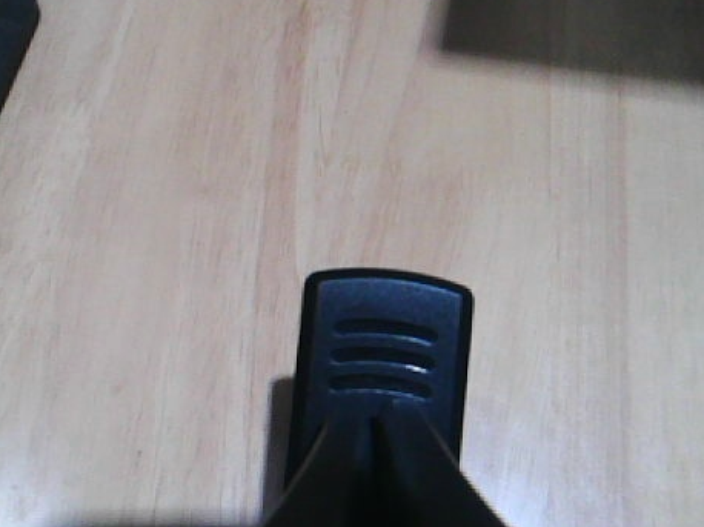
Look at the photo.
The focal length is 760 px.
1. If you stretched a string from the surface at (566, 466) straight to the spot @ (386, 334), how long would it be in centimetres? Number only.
10.8
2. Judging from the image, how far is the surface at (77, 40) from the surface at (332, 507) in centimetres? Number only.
22.0
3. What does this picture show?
It shows a close view from above of a dark object with three parallel slots on a pale wood-grain surface, with parts of other dark shapes at the top corners and bottom edge.
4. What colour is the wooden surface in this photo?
The wooden surface is a light, pinkish tan.
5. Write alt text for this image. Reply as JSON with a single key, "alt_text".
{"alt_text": "A dark, rounded-end object with three slots sits on a light wooden surface, with a blurry dark shape in front of it at the bottom edge."}
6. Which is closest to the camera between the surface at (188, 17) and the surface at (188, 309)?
surface at (188, 309)
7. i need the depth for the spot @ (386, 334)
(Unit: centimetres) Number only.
12.8
